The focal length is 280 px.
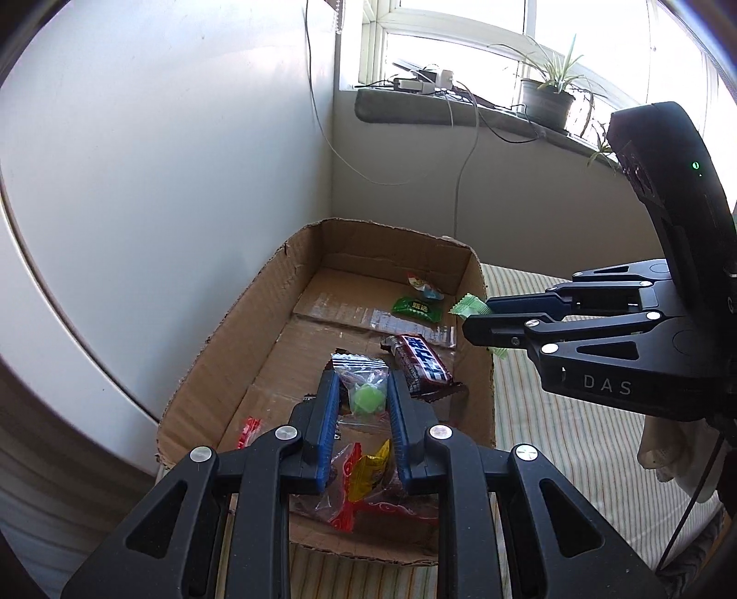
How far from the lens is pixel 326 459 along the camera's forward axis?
0.237 ft

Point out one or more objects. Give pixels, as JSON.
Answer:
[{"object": "clear candy bag", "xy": [362, 376]}]

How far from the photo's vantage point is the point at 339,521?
0.118m

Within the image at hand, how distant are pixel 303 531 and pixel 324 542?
13mm

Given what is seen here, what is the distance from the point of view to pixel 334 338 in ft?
0.801

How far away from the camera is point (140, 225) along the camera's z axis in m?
0.131

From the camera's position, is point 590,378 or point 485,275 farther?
point 485,275

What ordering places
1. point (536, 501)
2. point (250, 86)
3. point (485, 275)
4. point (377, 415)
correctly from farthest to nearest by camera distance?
point (485, 275) → point (250, 86) → point (377, 415) → point (536, 501)

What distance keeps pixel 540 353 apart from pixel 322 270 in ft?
0.822

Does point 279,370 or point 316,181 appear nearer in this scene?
point 279,370

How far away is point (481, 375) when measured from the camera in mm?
169

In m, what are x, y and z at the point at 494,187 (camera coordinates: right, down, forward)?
(0.303, -0.275, 0.568)

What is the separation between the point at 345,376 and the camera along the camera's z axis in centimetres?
12.2

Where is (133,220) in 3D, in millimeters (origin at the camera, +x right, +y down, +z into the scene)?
(-138, -52, 123)

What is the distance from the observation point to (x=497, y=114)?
0.458 m

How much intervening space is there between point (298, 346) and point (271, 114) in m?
0.267

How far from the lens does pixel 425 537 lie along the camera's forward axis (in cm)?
12.9

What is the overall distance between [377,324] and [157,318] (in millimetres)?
182
